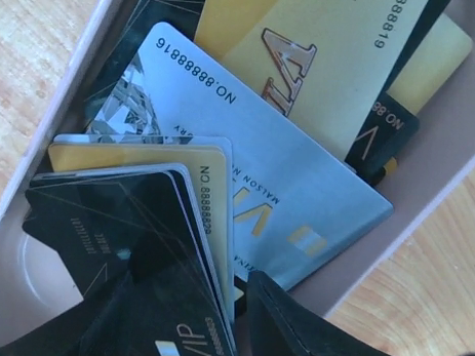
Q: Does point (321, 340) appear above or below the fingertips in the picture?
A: below
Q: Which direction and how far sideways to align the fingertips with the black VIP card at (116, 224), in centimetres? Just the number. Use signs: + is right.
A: -2
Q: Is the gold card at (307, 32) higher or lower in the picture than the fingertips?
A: higher
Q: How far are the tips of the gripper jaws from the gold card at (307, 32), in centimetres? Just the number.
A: 8
